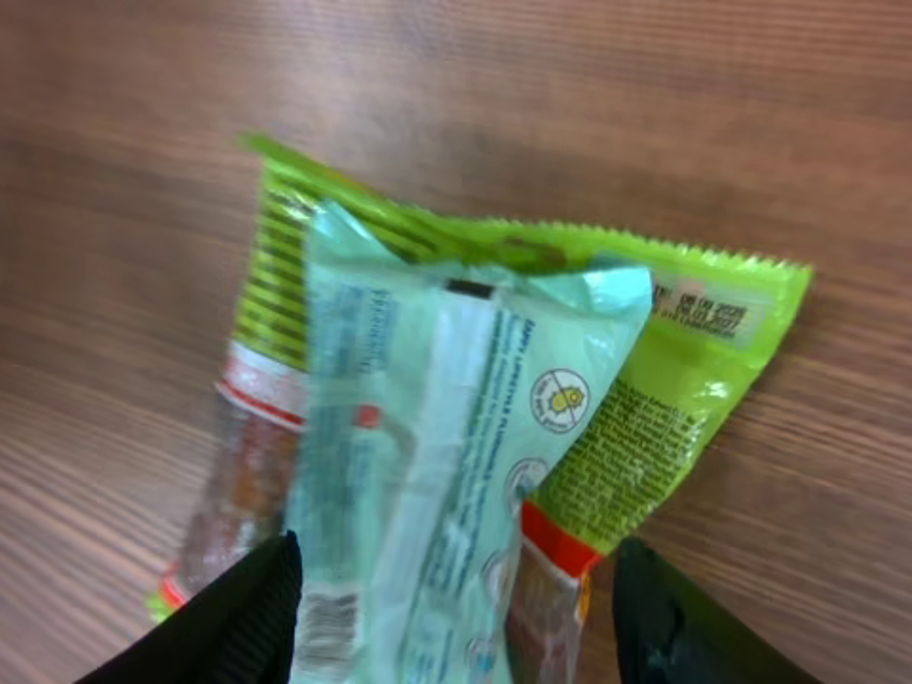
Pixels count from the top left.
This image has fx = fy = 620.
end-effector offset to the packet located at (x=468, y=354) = Right by 2 millimeters / up by 15 millimeters / forward by 45 millimeters
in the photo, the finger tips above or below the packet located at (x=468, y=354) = Below
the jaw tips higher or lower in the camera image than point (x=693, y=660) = Higher
